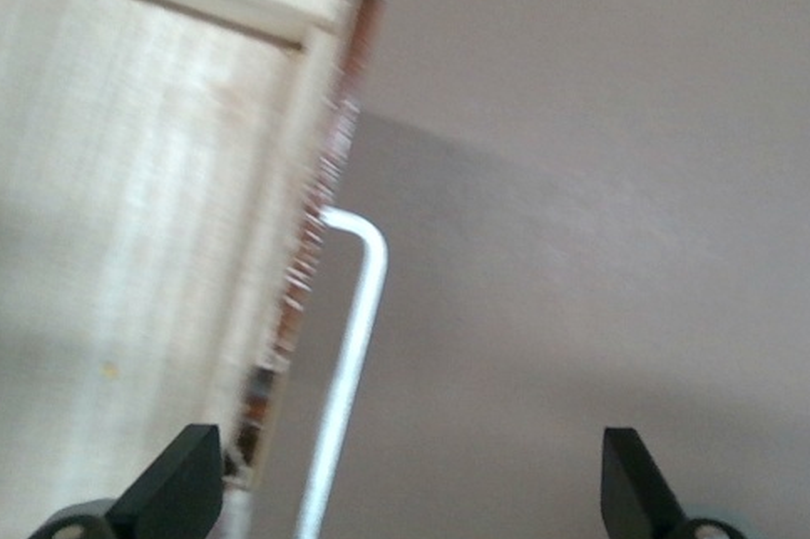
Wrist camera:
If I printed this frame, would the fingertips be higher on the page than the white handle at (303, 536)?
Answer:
Yes.
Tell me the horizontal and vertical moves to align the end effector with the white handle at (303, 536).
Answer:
About 2.1 in left and 3.3 in down.
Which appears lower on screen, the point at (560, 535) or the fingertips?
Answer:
The point at (560, 535) is lower in the 2D image.
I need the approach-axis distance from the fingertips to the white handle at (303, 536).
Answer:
About 4.0 in along the axis.
